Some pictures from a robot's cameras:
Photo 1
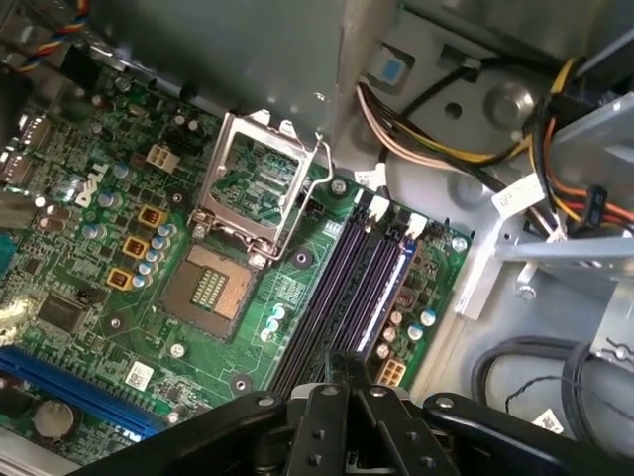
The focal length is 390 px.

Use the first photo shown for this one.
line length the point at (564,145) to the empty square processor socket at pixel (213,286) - 7 in
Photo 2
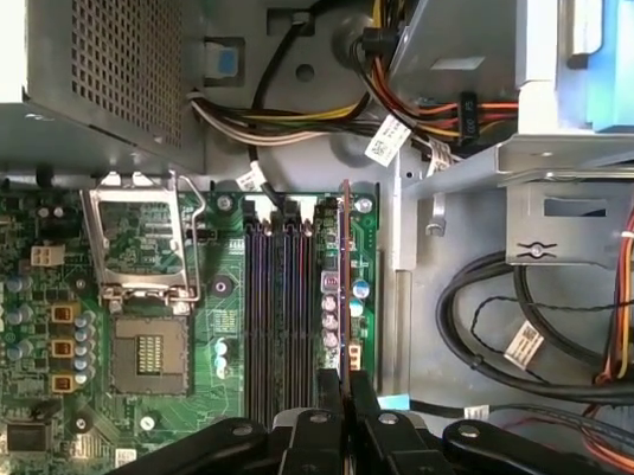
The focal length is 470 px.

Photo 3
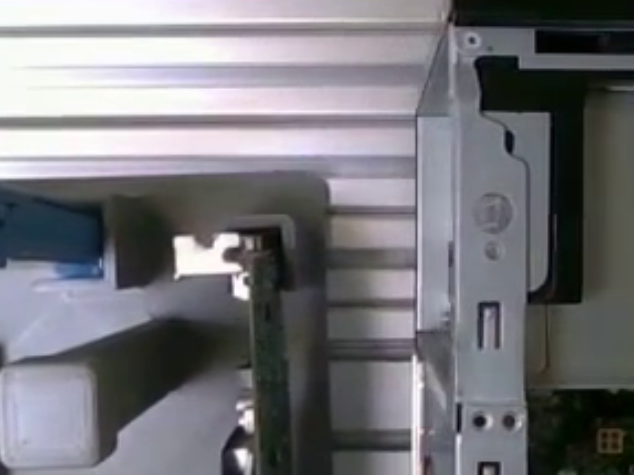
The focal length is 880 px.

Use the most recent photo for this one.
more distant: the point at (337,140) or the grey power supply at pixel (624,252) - the point at (337,140)
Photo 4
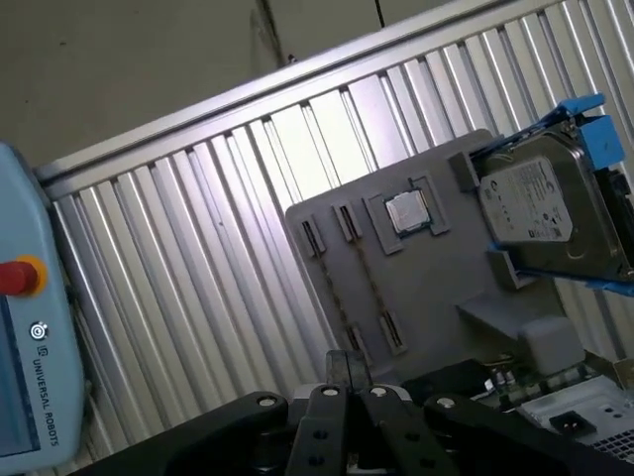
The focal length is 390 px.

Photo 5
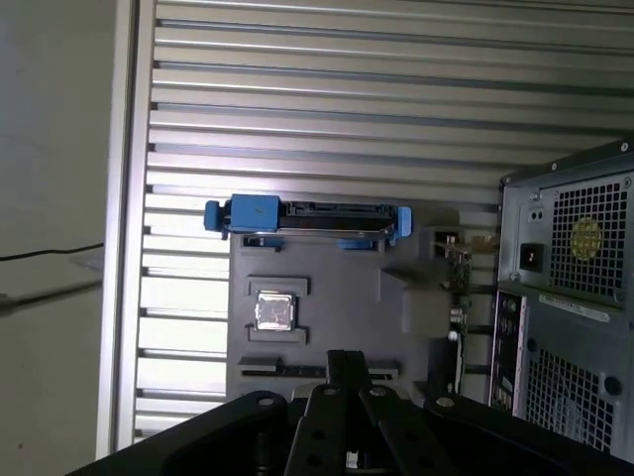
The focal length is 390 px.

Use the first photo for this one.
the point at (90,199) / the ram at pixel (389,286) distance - 7 in
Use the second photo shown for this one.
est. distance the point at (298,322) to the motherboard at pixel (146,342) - 3 in
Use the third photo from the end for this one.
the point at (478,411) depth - 8 in
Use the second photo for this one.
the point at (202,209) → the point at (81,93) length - 4 in
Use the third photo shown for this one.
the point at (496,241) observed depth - 8 in
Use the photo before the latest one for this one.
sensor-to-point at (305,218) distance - 14 in
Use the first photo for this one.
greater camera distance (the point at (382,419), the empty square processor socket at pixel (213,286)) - the empty square processor socket at pixel (213,286)
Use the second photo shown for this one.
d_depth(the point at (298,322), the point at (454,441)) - 5 in
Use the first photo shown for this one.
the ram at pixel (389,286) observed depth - 8 in
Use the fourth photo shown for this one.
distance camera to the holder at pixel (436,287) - 14 in
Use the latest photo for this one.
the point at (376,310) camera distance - 15 in
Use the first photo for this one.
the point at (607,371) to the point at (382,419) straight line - 8 in
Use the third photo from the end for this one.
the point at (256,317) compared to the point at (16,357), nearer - the point at (256,317)
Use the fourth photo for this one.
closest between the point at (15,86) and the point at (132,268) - the point at (132,268)
